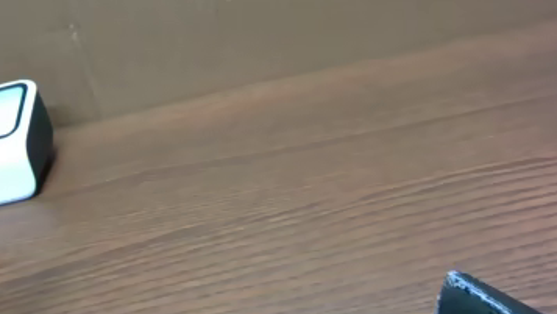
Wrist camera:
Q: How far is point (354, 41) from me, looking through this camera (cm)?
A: 63.3cm
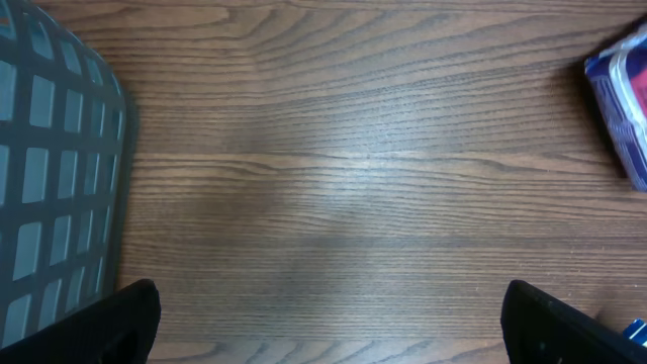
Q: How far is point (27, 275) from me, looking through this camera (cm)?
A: 16.1cm
